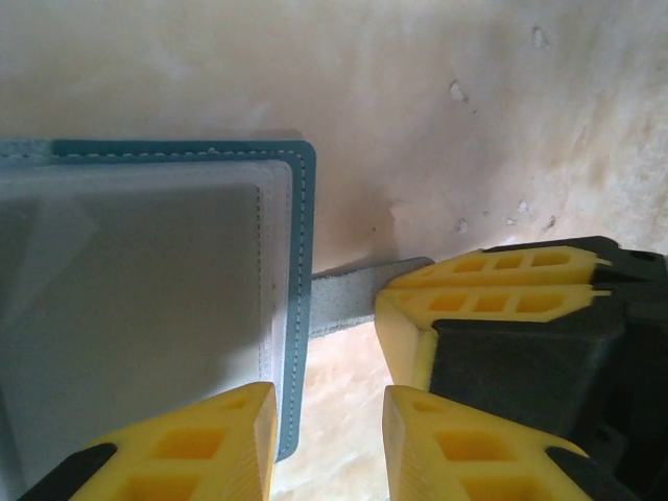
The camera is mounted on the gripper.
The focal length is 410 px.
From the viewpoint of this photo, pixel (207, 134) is 9.2 centimeters away.
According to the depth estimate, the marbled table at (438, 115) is 13.8 centimeters from the camera.
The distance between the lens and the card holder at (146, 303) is 8.9 centimeters.
